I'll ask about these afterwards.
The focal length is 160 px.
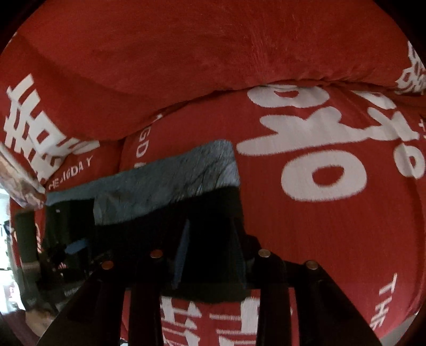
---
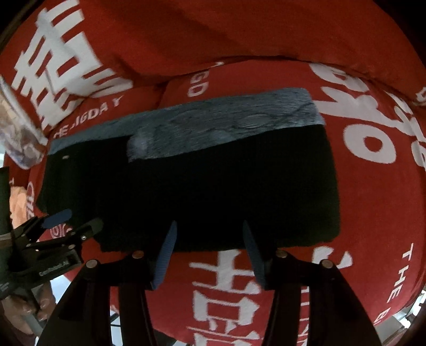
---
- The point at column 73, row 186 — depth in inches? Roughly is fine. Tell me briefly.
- It's roughly 9 in from the lens.
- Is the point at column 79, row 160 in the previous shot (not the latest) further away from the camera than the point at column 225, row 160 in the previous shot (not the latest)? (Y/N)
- Y.
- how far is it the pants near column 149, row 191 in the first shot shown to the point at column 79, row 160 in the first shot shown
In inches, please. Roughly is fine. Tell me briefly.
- My estimate is 13 in.
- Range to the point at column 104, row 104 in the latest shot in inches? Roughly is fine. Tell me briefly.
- It's roughly 11 in from the lens.
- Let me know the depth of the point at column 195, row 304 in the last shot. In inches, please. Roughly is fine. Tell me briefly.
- That's 6 in.
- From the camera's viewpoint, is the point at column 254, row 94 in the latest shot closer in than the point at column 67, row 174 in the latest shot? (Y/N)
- Y.
